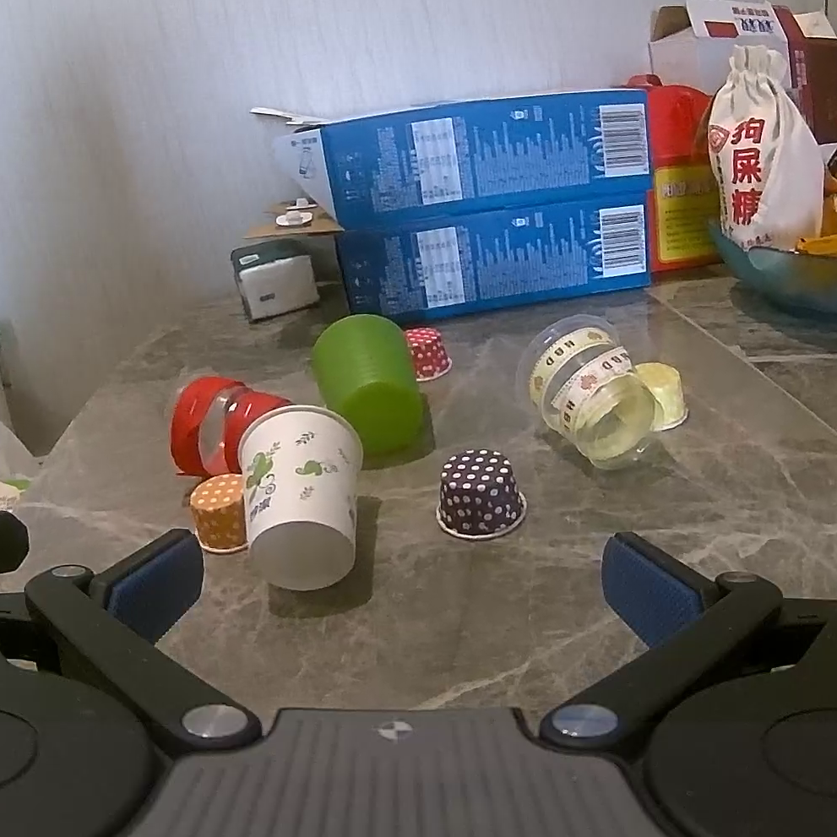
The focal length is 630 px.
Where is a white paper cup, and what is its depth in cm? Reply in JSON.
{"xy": [301, 458], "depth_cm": 30.9}
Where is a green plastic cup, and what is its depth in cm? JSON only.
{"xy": [361, 359], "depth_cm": 40.7}
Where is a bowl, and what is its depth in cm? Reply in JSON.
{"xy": [807, 286], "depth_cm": 43.1}
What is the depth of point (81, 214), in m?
0.766
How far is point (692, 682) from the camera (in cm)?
6.2
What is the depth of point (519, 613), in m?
0.270
